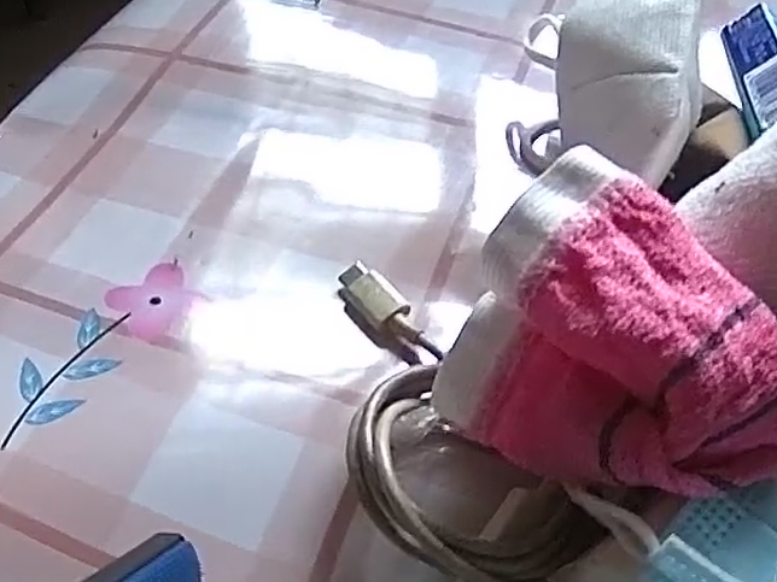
Q: Which way does the pink cloth at pixel [647, 370] travel if it's shoved outward, away from the photo's middle, left or right?
[1] left
[2] right
A: 2
Q: To keep a napkin apart from the blue face mask, which side of the photo, right or left, should it be placed on?
[1] left
[2] right
A: 1
